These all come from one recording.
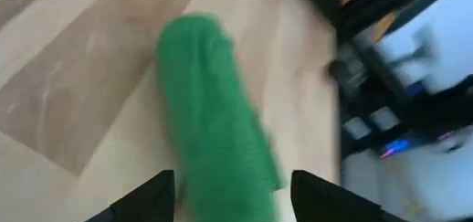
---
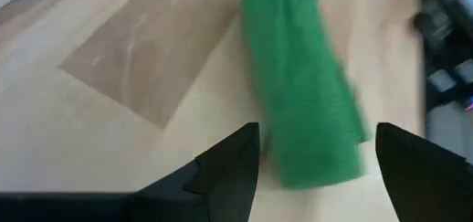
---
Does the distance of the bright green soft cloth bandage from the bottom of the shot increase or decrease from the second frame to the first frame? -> Decrease
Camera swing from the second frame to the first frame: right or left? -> Right
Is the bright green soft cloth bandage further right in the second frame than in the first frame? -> Yes
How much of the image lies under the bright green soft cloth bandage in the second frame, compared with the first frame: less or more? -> More
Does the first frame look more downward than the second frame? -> No
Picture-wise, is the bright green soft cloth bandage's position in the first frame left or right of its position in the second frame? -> Left
